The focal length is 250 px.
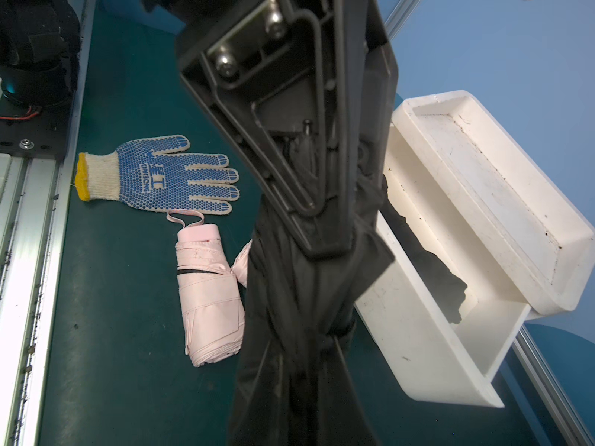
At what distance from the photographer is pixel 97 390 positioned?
250 millimetres

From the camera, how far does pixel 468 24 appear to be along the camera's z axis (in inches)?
23.80

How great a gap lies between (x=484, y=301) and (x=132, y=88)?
64.8cm

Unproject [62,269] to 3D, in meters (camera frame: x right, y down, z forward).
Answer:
(-0.270, 0.050, 0.280)

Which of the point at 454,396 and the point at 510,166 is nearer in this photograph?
the point at 454,396

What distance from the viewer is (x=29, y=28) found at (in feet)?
0.91

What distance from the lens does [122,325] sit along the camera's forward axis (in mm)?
284

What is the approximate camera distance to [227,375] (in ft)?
1.02

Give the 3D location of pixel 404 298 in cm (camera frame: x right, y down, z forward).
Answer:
(9.9, 6.5, 24.0)

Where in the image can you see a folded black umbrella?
[294, 301]

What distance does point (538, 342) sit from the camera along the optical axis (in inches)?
20.47

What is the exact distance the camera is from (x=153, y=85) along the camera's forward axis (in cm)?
47.7

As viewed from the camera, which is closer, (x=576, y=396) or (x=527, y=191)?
(x=527, y=191)

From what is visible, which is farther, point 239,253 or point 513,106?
point 513,106

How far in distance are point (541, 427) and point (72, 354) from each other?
2.600ft

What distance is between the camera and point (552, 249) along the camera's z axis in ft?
1.21

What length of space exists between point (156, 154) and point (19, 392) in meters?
0.31

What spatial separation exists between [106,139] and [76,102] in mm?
80

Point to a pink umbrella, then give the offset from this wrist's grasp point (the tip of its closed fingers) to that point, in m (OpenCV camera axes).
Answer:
(209,297), offset (-0.106, 0.037, 0.209)
